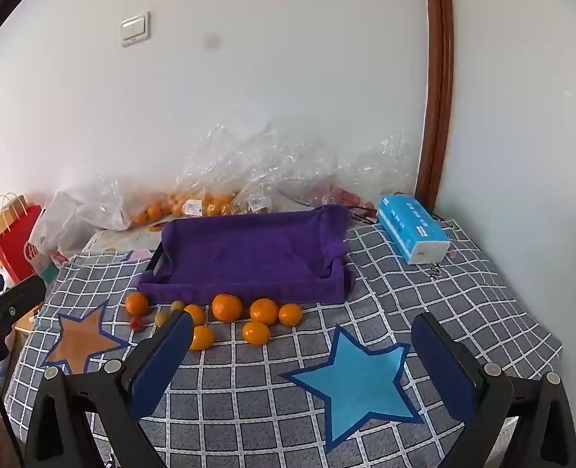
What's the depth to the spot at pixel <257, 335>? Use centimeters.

Approximately 30.9 cm.

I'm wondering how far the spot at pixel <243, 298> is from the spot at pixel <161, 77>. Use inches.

approx 22.5 in

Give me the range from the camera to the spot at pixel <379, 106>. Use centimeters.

Roughly 58.7 cm from the viewpoint.

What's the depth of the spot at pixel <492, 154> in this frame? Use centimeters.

I'd say 41.8 cm.

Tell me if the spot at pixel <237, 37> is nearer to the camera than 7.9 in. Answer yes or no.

no

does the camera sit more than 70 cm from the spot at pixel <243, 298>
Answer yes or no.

no

